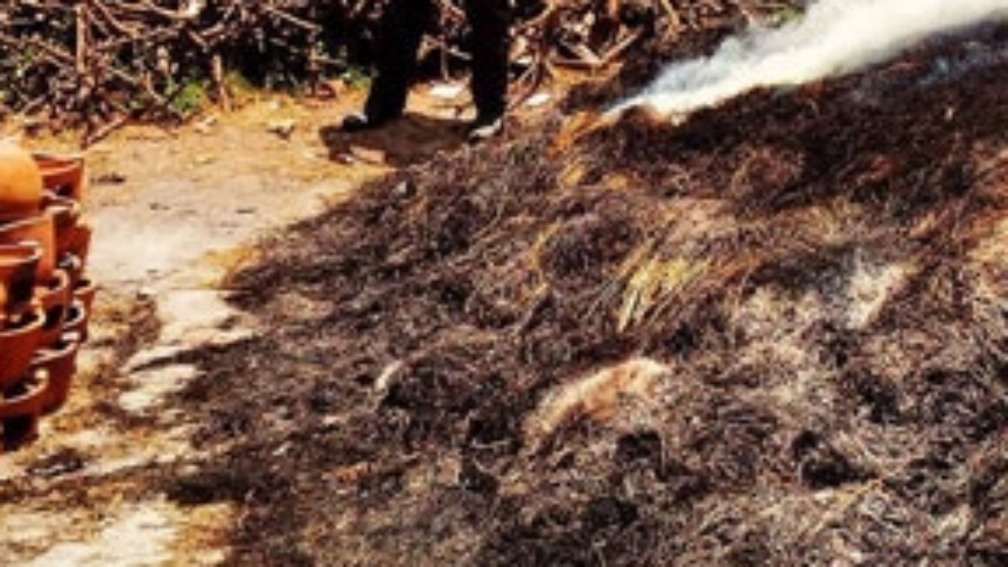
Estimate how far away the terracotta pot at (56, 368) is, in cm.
475.8
